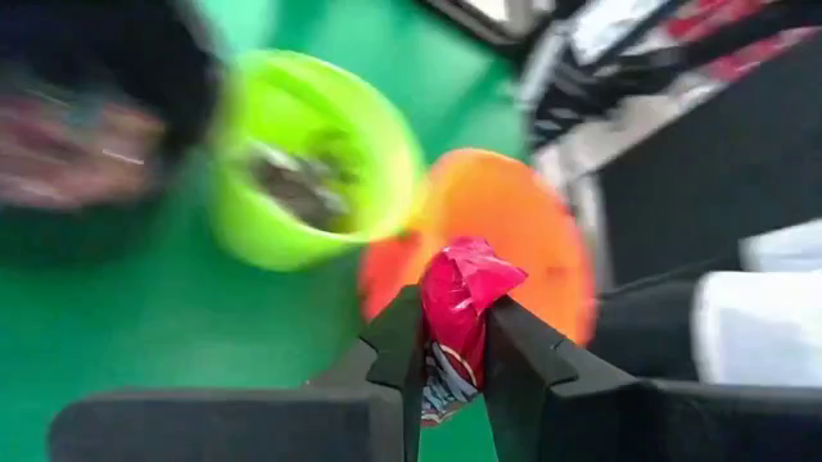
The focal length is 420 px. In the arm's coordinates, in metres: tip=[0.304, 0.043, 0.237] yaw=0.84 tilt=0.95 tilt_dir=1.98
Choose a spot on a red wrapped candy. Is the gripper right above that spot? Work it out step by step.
Red wrapped candy: at (456, 322)
Spot straight below the gripper: (452, 307)
Offset right in the picture ≈ -0.011 m
Offset up in the picture ≈ -0.010 m
Picture right, in the arm's axes = (cos(yaw), sin(yaw)) = (cos(0.84), sin(0.84)) = (0.667, 0.745)
Picture up, in the arm's axes = (-sin(yaw), cos(yaw)) = (-0.745, 0.667)
Move = offset right × picture right + offset up × picture up = -0.011 × (0.667, 0.745) + (-0.010) × (-0.745, 0.667) = (0.000, -0.015) m
Goal = tip + move = (0.304, 0.043) + (0.000, -0.015) = (0.304, 0.028) m
Distance to move = √(0.000² + (-0.015)²) = 0.015 m
Lined up (within 0.02 m)? 0.015 < 0.02, so yes
